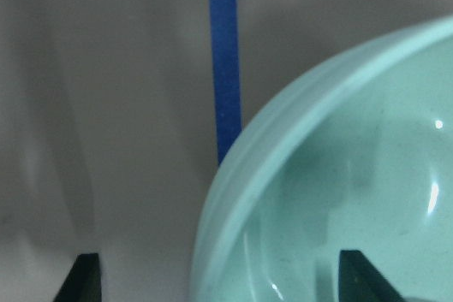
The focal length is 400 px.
For the arm to point straight at the green bowl near (344, 163), its up/down shift in the gripper's own frame is 4.1 centimetres up.
The left/right gap between the gripper fingers and the green bowl near (344, 163) measures 4.7 centimetres to the right.
